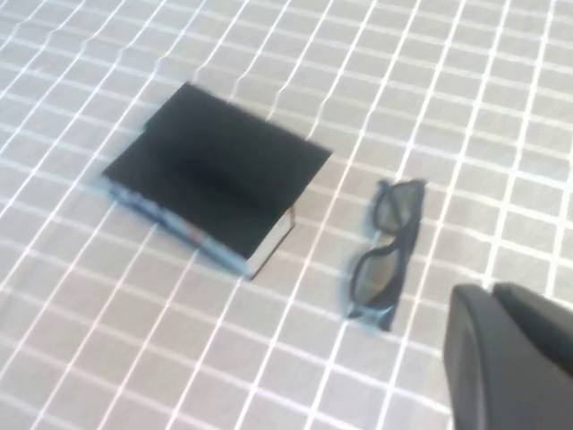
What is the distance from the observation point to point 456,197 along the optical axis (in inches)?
19.62

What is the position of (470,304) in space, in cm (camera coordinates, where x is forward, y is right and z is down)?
(10.5, 3.7, 1.6)

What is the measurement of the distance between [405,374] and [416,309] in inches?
2.19

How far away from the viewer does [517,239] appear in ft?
1.551

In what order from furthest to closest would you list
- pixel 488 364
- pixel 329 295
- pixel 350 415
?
pixel 329 295, pixel 350 415, pixel 488 364

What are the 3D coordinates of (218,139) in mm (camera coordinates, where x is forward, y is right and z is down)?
(502, -56, -76)

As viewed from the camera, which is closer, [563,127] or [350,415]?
[350,415]

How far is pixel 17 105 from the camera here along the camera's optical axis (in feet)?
2.000

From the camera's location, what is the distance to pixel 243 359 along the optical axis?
0.432 m

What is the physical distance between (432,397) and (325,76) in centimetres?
35.0

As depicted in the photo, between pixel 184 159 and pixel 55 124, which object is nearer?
pixel 184 159

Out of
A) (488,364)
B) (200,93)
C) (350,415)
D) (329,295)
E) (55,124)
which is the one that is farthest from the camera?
(55,124)

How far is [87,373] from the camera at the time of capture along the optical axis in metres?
0.433

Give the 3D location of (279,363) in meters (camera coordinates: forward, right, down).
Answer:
(0.429, 0.001, 0.113)

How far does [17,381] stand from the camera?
0.433m

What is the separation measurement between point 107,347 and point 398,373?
0.234 meters

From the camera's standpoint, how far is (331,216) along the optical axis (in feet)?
1.632

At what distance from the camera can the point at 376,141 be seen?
21.25 inches

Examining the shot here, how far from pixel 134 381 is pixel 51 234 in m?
0.169

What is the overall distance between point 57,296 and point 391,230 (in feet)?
0.980

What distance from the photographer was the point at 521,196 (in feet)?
1.624

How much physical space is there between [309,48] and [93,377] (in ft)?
1.357

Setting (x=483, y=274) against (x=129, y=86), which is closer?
(x=483, y=274)
